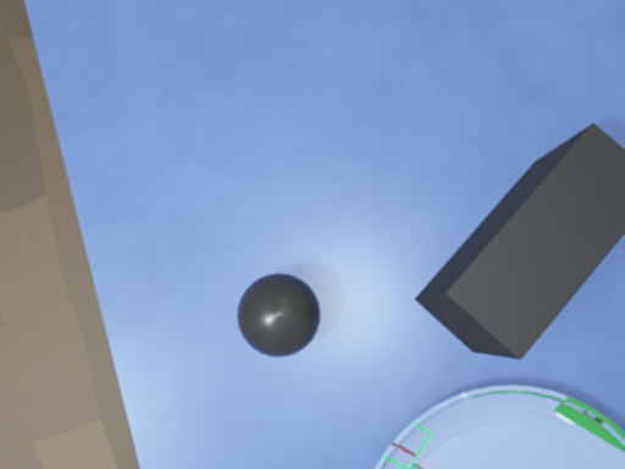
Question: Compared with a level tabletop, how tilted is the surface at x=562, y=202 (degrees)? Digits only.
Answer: 0

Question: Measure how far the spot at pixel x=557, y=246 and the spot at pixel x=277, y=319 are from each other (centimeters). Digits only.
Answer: 13.3

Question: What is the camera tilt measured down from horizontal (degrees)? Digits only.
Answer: 81

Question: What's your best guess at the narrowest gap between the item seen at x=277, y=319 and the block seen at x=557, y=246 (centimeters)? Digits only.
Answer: 5.4

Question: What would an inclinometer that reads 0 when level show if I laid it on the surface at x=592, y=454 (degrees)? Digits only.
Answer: 16

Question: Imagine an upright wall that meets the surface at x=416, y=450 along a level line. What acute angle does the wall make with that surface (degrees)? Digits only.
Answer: 70

